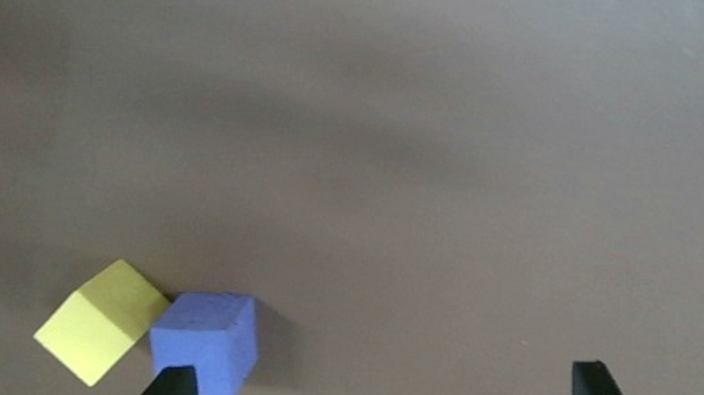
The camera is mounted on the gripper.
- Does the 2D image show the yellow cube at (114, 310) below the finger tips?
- No.
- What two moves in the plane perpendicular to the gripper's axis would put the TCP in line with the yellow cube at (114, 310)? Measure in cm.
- It's 22.7cm left and 10.7cm down.
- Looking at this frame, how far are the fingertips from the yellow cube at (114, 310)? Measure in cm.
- I'd put it at 40.0cm.
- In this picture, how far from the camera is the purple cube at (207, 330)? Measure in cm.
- Around 47.7cm.
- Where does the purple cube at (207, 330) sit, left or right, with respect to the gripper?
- Confirmed: left.
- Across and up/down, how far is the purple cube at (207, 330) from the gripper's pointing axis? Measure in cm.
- Move the gripper 15.3cm left and 11.9cm down.
